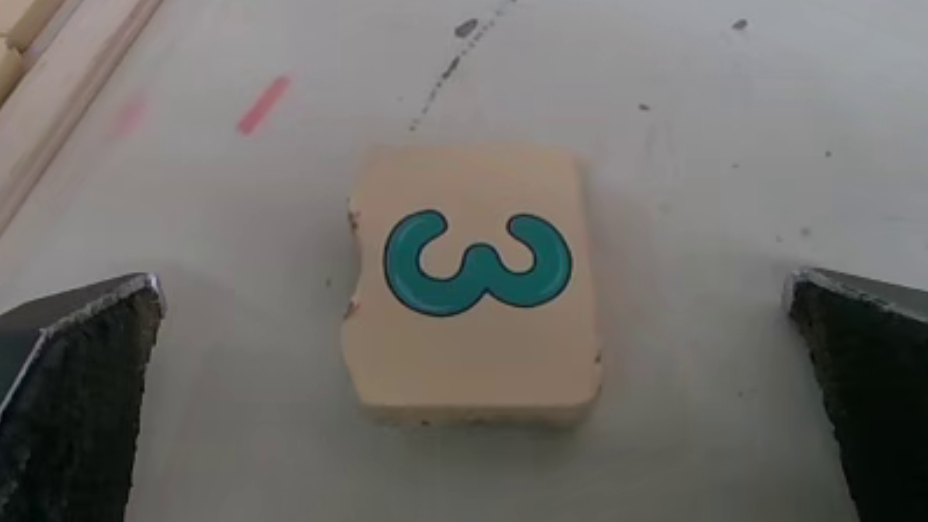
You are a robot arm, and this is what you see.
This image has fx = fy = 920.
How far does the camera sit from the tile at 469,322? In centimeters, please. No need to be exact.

I'd say 10 cm.

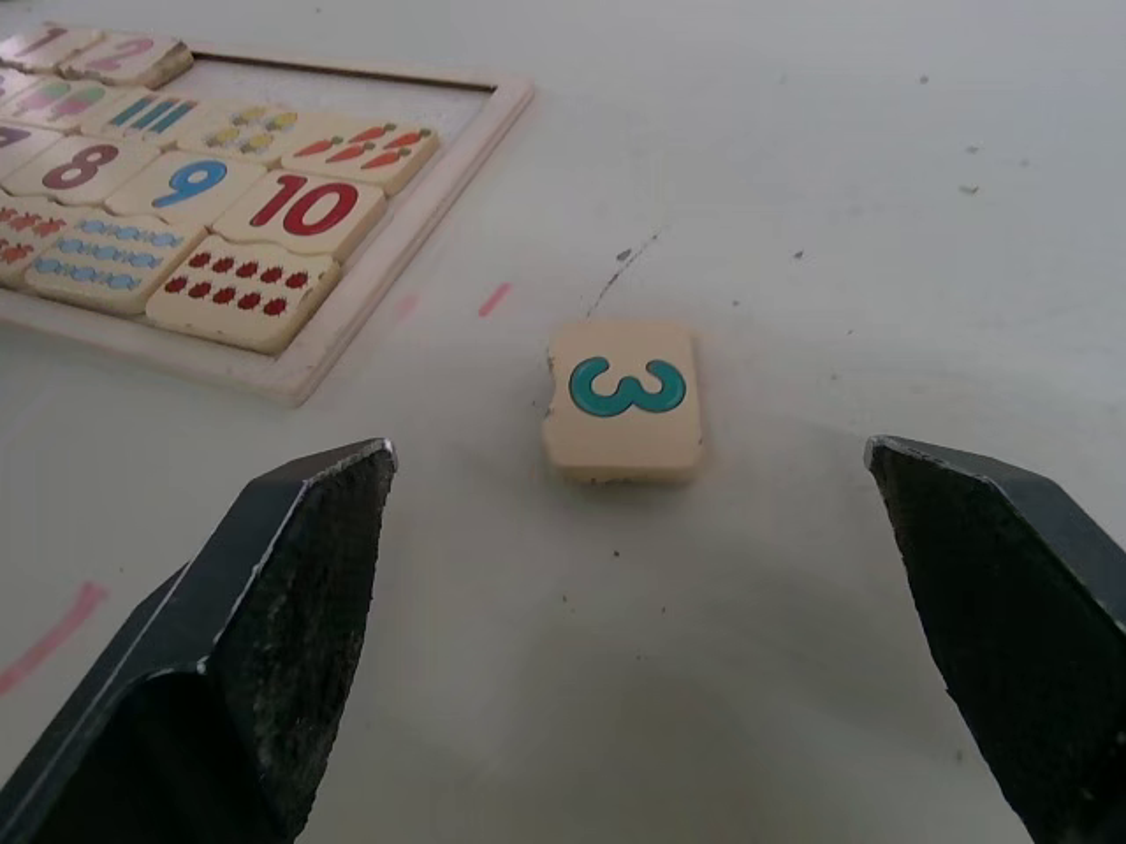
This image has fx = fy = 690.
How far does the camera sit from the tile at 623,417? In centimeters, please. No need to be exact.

I'd say 12 cm.

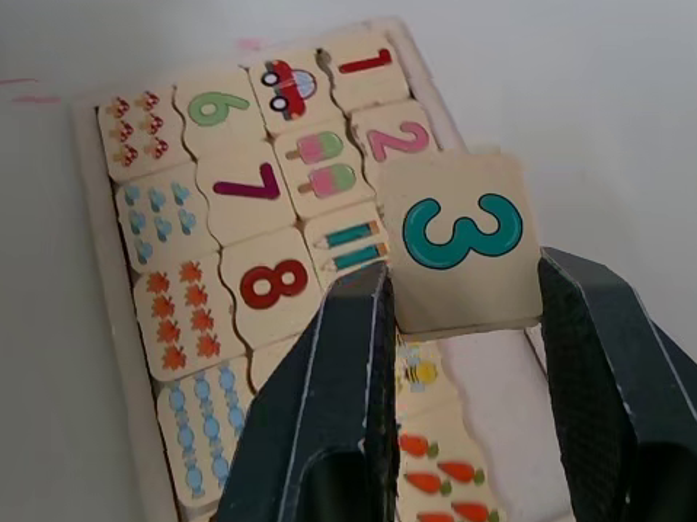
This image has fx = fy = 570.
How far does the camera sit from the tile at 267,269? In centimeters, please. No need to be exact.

I'd say 18 cm.

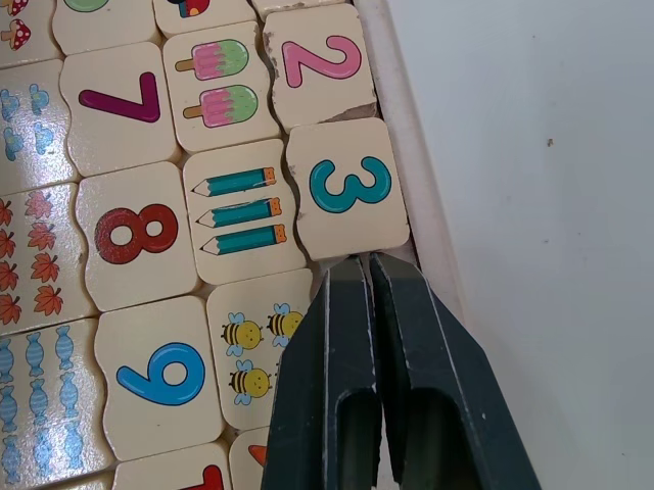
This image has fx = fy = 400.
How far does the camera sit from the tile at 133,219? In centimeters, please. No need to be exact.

I'd say 10 cm.

